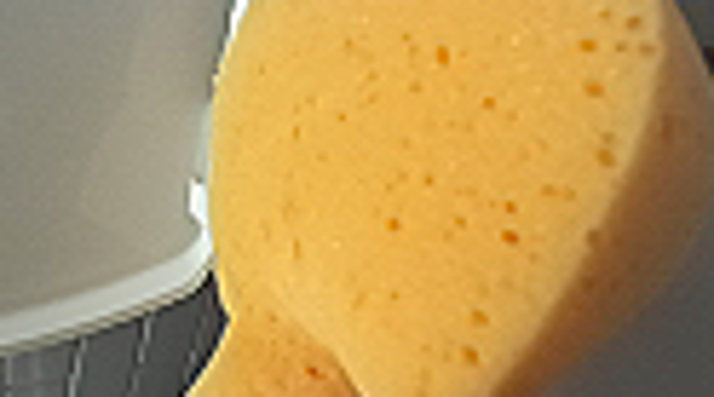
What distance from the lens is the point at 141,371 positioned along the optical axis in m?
0.696

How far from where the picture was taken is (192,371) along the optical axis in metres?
0.752

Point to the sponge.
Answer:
[463,169]

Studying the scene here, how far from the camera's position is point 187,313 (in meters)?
0.692

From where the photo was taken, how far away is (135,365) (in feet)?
2.239
